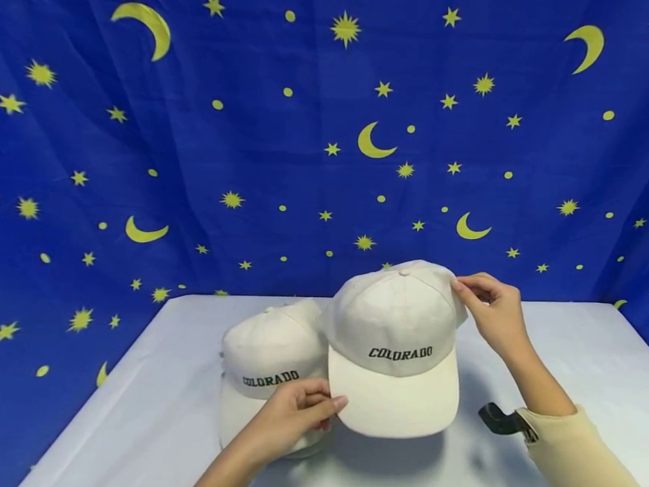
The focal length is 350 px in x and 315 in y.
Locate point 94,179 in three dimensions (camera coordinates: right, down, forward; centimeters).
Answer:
(-35.6, -11.3, 62.5)

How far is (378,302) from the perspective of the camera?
1.386 feet

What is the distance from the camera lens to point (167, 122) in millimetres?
586

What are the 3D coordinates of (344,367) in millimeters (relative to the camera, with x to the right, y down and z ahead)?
(27, 179, 460)

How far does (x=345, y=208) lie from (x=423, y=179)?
16.3 centimetres

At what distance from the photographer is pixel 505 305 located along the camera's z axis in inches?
16.51

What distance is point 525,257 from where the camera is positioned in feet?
2.22

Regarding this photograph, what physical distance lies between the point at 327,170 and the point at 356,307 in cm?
31.3

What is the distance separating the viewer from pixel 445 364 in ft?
1.51

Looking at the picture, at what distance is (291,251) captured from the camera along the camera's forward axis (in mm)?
761

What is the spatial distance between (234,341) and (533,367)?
1.330 ft

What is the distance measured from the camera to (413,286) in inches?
16.67

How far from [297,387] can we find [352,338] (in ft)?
0.30

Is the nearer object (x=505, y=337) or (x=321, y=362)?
(x=505, y=337)

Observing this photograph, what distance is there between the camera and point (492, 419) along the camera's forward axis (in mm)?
405

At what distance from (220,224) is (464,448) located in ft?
1.94

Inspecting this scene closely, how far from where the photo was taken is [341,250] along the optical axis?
0.75m

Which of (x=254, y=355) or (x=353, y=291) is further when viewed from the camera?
(x=254, y=355)

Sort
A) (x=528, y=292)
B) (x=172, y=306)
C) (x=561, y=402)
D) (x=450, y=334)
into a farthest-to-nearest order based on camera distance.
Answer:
(x=172, y=306) → (x=528, y=292) → (x=450, y=334) → (x=561, y=402)

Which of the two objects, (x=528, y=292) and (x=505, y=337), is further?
(x=528, y=292)

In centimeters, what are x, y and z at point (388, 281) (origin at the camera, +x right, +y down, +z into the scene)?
(8.0, 5.4, 43.3)

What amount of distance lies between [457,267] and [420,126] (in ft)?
1.13

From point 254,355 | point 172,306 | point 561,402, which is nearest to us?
point 561,402
